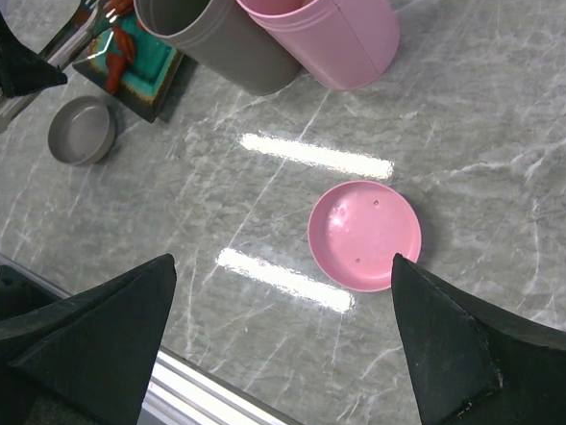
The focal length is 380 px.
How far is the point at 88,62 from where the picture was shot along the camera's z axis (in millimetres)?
588

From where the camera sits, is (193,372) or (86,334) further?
(193,372)

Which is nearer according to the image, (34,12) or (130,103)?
(130,103)

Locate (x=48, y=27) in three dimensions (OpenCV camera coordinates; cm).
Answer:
(-41.3, -32.6, 67.6)

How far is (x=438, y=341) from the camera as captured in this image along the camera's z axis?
0.097 m

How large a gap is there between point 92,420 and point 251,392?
1.301 ft

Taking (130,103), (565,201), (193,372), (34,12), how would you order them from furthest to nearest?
(34,12) → (130,103) → (193,372) → (565,201)

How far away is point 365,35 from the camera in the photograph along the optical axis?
12.84 inches

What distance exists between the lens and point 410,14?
0.385m

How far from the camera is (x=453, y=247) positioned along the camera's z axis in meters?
0.356

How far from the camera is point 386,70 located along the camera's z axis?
1.293 ft

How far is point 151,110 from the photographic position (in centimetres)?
52.1

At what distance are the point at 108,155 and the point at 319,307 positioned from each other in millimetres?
403

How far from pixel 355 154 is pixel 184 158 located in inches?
9.34

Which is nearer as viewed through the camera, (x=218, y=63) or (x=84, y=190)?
(x=218, y=63)

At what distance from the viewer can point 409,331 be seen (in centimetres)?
12.2

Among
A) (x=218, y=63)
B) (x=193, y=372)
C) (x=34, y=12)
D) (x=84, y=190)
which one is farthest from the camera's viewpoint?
(x=34, y=12)

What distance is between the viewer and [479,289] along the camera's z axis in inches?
13.53

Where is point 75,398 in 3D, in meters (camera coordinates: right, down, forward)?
(-0.046, 0.041, 0.084)

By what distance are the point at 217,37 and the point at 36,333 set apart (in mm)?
319

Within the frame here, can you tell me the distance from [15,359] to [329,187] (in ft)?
1.207

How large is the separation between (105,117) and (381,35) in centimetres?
43.6

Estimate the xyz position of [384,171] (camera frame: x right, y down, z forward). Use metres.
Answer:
(0.106, -0.042, 0.390)
